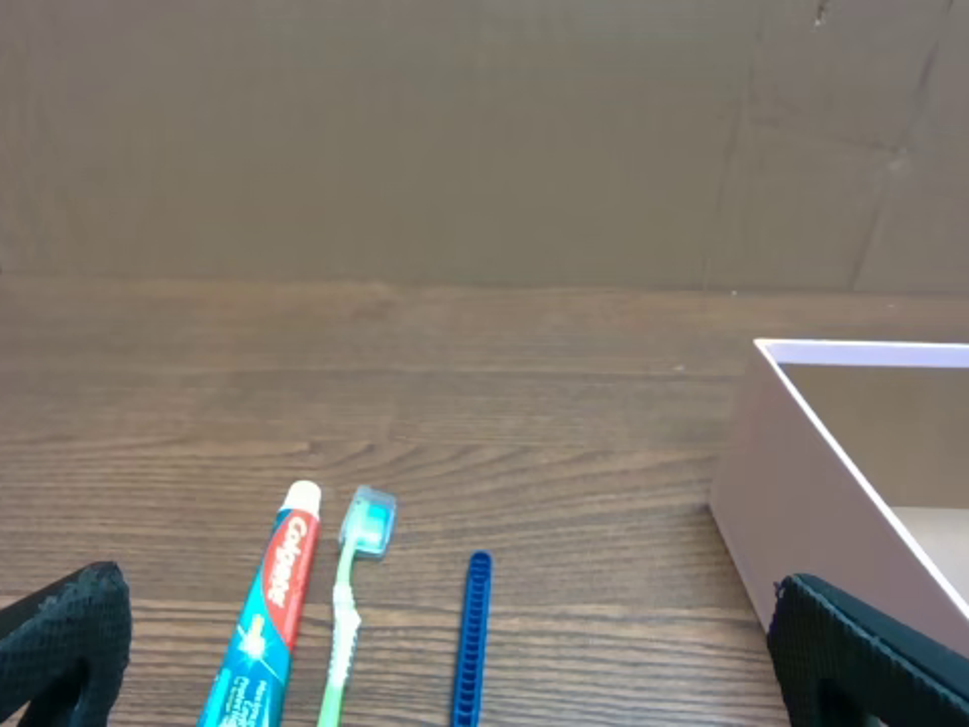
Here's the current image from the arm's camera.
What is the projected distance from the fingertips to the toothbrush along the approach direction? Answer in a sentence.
In the pointing direction, the distance still to close between the jaws and the toothbrush is 20 cm.
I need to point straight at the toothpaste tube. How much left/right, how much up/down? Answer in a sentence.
The alignment correction needed for the toothpaste tube in the tool frame is 8 cm to the left and 14 cm down.
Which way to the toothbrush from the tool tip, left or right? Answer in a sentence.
Relative to the gripper, the toothbrush is on the left.
